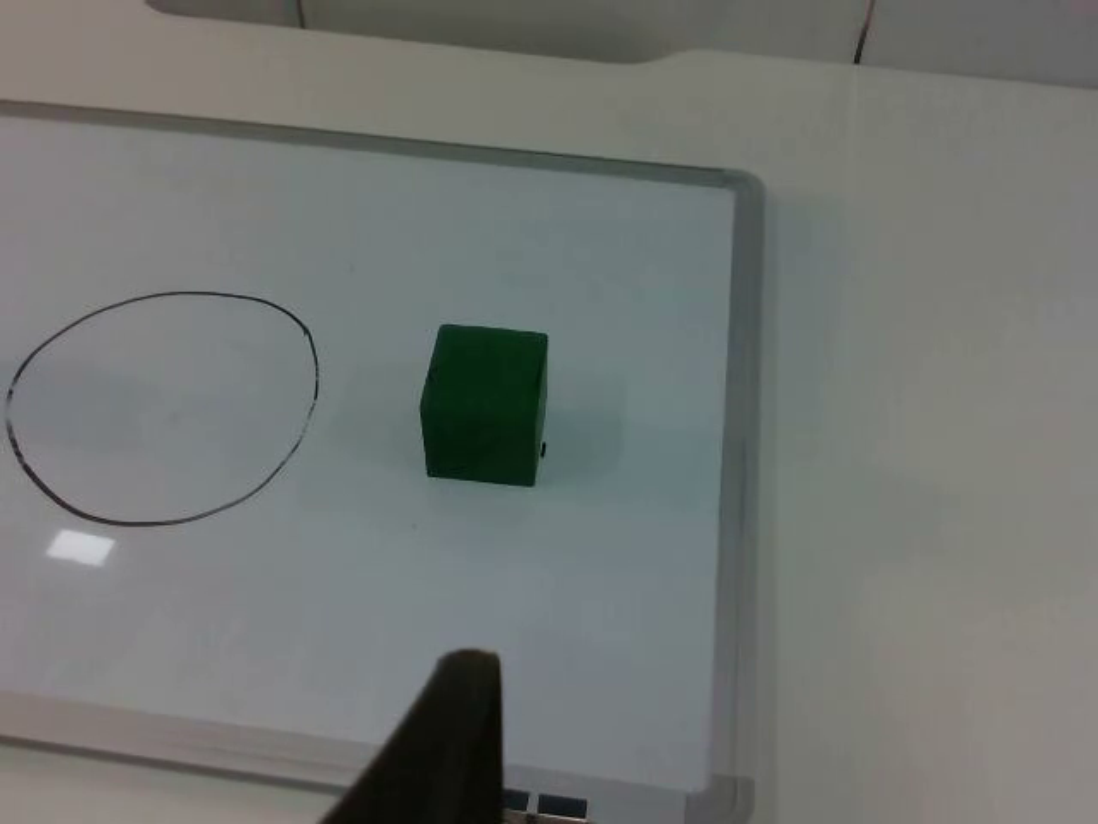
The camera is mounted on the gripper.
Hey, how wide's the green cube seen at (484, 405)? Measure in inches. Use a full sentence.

For the green cube seen at (484, 405), the width is 2 inches.

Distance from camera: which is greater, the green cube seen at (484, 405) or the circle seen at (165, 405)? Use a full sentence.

Given the green cube seen at (484, 405) and the circle seen at (165, 405), the farther one from the lens is the circle.

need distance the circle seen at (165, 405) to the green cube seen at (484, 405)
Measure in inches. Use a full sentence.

Measured point to point, the circle seen at (165, 405) and the green cube seen at (484, 405) are 7 inches apart.

